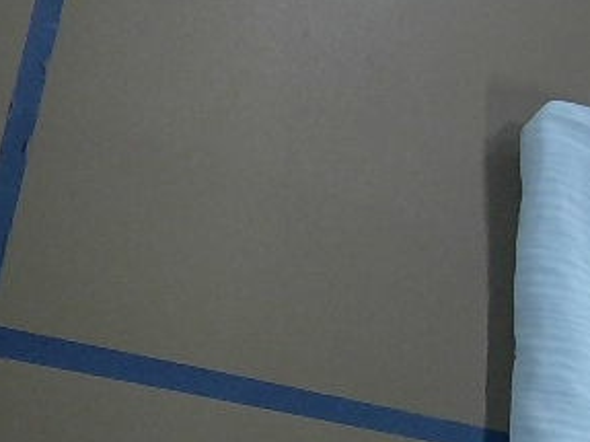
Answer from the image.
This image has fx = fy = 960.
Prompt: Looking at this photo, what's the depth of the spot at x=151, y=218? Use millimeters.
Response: It's about 348 millimeters away.

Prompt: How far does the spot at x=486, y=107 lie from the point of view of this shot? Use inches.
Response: I'd say 17.3 inches.

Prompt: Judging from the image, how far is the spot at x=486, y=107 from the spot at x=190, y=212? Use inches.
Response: My estimate is 6.3 inches.

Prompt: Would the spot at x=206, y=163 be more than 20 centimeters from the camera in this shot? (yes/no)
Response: Yes

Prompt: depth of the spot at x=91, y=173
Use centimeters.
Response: The depth is 34.1 centimeters.

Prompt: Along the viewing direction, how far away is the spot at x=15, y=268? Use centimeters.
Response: Depth: 32.0 centimeters.

